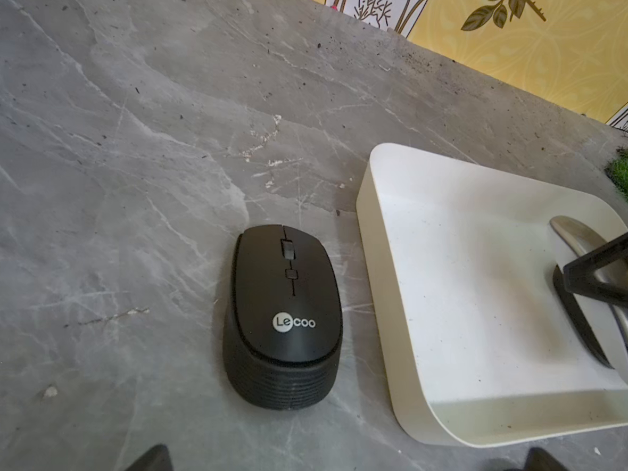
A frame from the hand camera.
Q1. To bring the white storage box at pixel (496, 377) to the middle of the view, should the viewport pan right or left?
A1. Right

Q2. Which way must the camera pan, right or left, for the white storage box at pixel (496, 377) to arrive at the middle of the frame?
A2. Right

